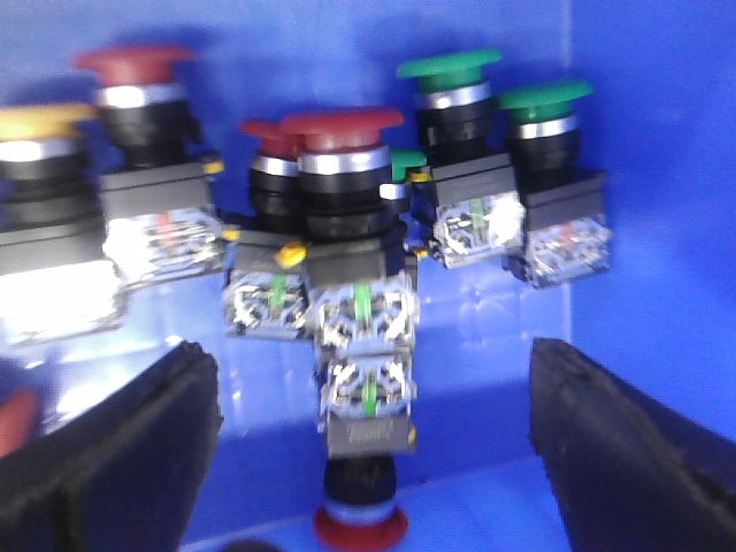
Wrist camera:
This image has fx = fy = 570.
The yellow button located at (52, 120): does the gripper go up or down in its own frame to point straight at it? up
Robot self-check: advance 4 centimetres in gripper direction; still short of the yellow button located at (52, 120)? yes
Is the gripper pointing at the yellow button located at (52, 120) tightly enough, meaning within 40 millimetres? no
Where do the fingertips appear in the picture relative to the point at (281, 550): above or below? above
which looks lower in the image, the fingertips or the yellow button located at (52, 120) the fingertips
